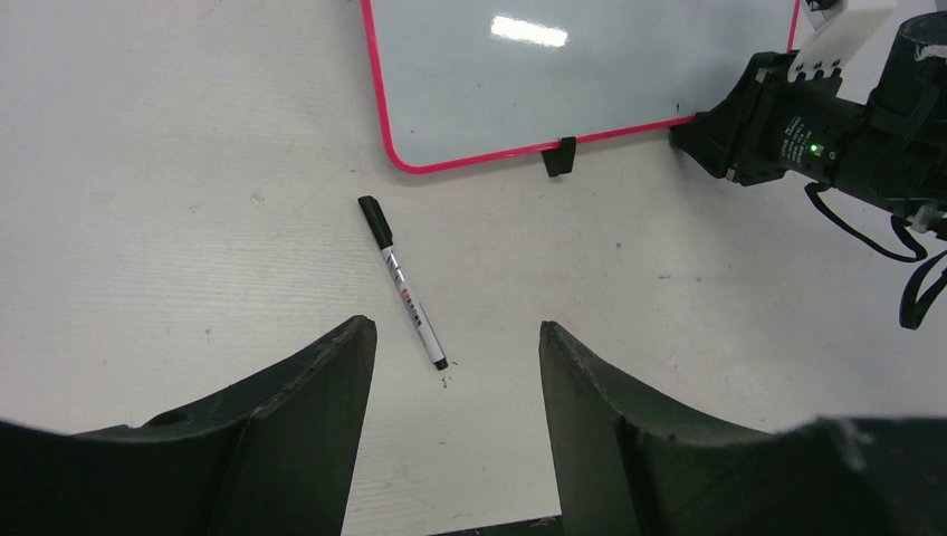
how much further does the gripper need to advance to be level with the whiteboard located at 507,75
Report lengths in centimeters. 31.4 cm
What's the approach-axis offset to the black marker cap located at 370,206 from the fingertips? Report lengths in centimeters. 18.5 cm
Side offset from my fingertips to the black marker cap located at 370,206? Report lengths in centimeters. 7.2 cm left
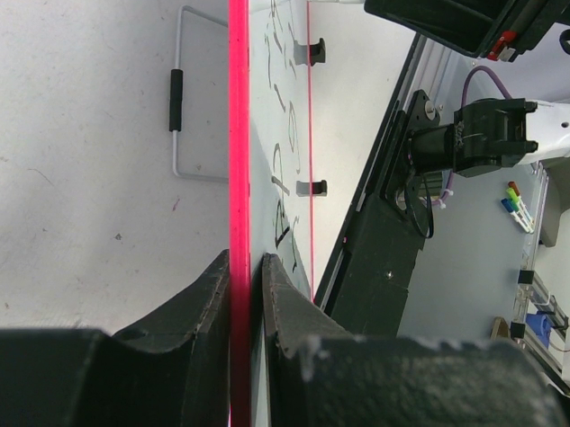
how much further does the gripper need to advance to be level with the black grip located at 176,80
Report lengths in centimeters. 22.2 cm
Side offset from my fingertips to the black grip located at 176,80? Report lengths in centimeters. 7.3 cm left
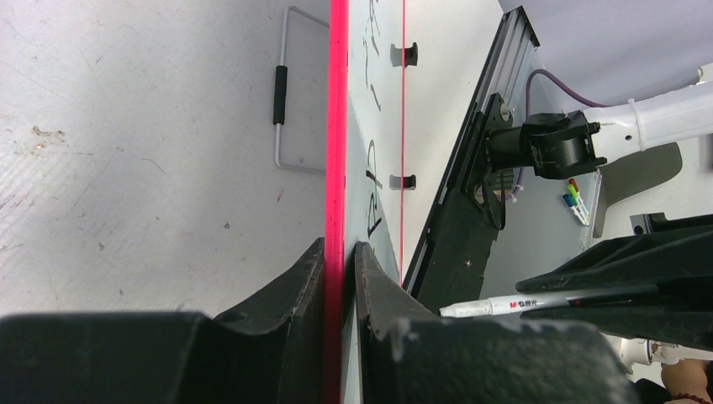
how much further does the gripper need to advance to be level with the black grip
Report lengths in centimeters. 22.3 cm
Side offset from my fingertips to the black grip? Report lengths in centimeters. 6.4 cm left
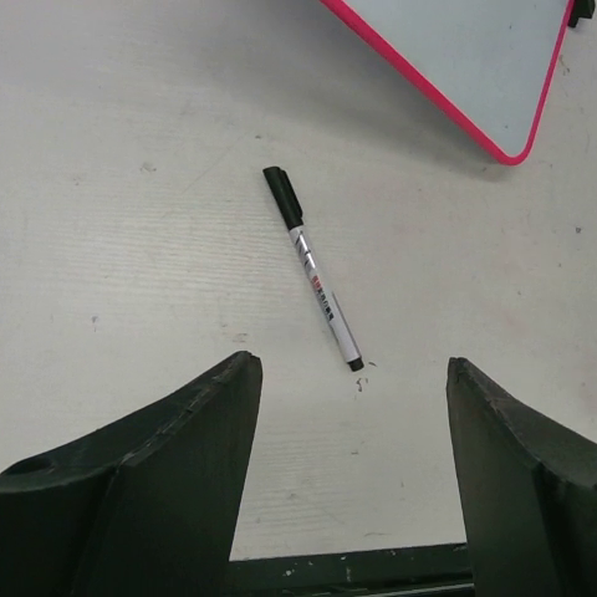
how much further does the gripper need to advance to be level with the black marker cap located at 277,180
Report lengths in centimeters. 19.6 cm
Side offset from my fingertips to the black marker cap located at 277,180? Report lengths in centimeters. 5.5 cm left
